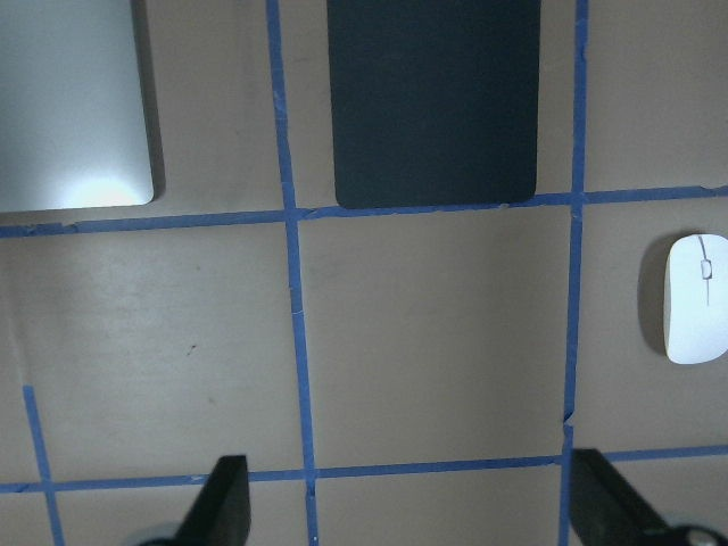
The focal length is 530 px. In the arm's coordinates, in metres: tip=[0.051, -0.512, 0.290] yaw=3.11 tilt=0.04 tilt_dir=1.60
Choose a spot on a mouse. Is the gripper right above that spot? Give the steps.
Mouse: at (696, 273)
Spot straight below the gripper: (380, 288)
Offset right in the image ≈ 0.257 m
Offset up in the image ≈ 0.012 m
Image right, in the arm's axes = (cos(yaw), sin(yaw)) = (cos(3.11), sin(3.11)) = (-1.000, 0.032)
Image up, in the arm's axes = (-sin(yaw), cos(yaw)) = (-0.032, -1.000)
Move = offset right * image right + offset up * image up = 0.257 * (-1.000, 0.032) + 0.012 * (-0.032, -1.000) = (-0.257, -0.004) m
Target = tip + move = (0.051, -0.512) + (-0.257, -0.004) = (-0.206, -0.516) m
Distance to move = sqrt((-0.257)^2 + (-0.004)^2) = 0.257 m
Lined up (within 0.02 m)? 0.257 >= 0.02, so no
